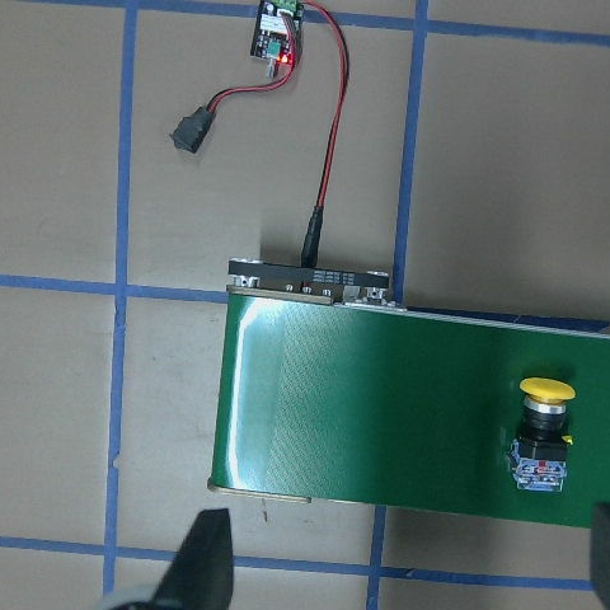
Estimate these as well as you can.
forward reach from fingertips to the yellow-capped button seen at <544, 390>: 267 mm
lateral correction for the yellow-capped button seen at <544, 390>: Right
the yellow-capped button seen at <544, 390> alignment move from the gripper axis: Right: 119 mm / down: 33 mm
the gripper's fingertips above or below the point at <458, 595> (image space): Above
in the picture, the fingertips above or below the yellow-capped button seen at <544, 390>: Below
